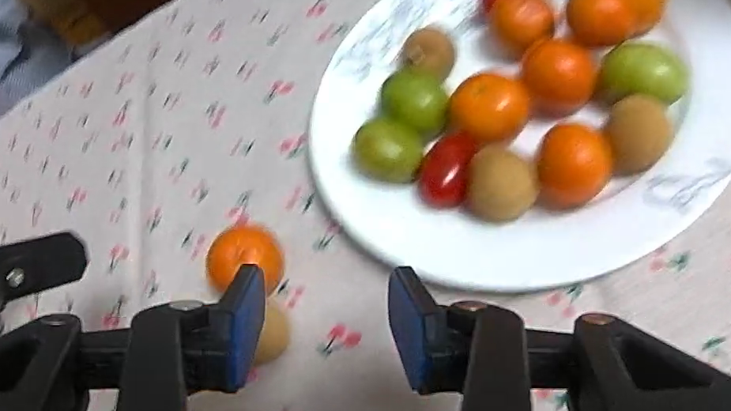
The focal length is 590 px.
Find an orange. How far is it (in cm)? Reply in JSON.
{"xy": [572, 160], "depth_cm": 18.9}
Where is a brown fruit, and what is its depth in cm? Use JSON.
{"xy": [638, 128], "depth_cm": 18.6}
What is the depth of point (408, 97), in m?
0.242
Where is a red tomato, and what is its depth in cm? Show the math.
Pixel: (445, 167)
Edges: (436, 207), (455, 132)
Apparent size = sqrt((455 - 436)^2 + (207 - 132)^2) = 77 px
True size ≈ 3.0 cm
Distance = focal length * true size / apparent size = 590 * 3.0 / 77 = 23.0 cm
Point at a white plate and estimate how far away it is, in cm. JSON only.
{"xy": [546, 250], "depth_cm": 19.2}
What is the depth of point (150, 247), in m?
0.297
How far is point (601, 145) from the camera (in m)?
0.188
